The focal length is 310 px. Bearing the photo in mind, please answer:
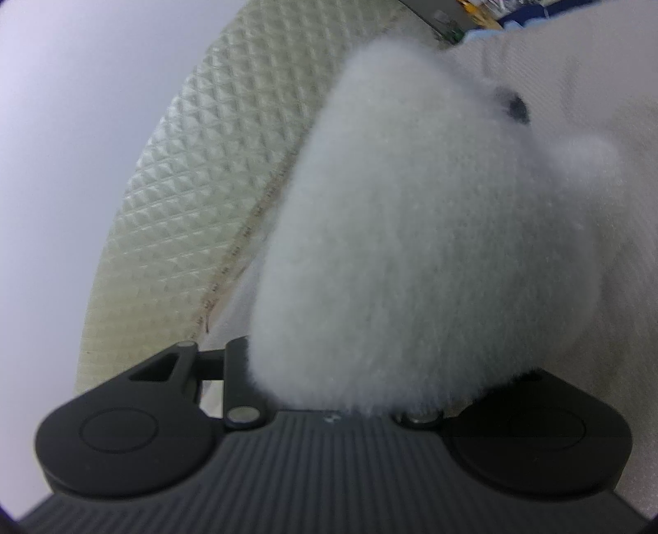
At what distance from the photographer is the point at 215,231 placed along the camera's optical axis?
2.195 feet

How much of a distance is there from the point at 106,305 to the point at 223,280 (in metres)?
0.402

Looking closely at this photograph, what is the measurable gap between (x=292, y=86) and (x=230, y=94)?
0.144 meters

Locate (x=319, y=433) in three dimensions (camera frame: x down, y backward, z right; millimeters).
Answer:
(35, -51, -4)

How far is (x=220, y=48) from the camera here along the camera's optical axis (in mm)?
561

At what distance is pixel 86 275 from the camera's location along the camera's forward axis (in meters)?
0.700

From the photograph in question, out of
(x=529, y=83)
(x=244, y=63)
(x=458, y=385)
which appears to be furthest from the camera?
(x=244, y=63)

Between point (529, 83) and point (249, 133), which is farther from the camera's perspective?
point (249, 133)

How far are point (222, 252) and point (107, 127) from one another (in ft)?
1.718

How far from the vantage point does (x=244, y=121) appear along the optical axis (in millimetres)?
616

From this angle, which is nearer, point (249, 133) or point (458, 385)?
point (458, 385)

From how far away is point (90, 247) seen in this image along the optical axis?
685mm

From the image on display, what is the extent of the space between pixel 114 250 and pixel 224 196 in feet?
1.179

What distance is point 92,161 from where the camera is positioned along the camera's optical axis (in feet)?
2.072

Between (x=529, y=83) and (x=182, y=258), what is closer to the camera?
(x=529, y=83)

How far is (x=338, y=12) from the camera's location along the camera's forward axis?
22.43 inches

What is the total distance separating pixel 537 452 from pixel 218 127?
72.8 centimetres

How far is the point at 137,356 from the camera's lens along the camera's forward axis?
0.718m

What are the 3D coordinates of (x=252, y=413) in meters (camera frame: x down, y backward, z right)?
(0.034, -0.055, -0.018)

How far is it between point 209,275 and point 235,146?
0.314 m

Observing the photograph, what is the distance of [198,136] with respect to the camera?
0.609 m

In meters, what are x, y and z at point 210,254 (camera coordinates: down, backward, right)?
(0.004, -0.680, -0.308)

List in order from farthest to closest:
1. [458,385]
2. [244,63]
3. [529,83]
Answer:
1. [244,63]
2. [529,83]
3. [458,385]
